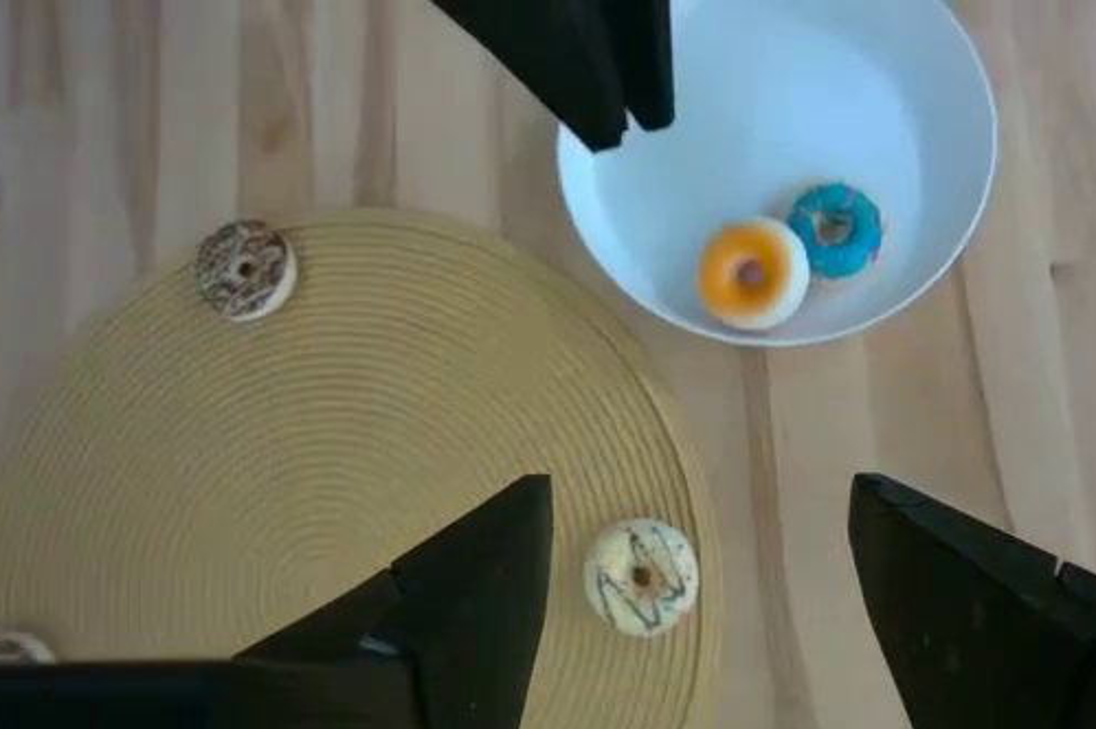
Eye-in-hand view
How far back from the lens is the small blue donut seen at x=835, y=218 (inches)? 12.6
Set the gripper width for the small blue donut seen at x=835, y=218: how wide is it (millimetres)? 35
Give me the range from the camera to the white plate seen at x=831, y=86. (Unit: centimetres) 34.3
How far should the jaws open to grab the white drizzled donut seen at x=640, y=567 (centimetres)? 4.8
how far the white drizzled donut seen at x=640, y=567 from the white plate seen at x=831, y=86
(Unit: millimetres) 243
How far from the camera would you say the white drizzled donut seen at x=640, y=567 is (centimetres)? 30.6
